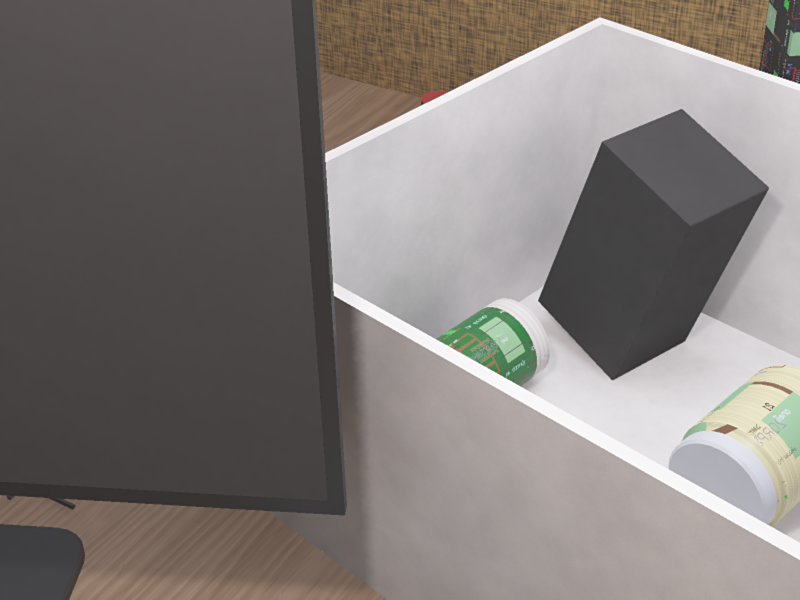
For the point at (737, 281) and the jar at (749, 446), which is farther from the camera?
point at (737, 281)
By what amount is the box at (649, 241) deeper than the point at (155, 218) in inches? Digits only.
11.5
What is the depth value of the point at (595, 107) in inches? Digits only.
42.2
Check whether the distance from the camera to the point at (742, 365) is below 60 inches.
yes
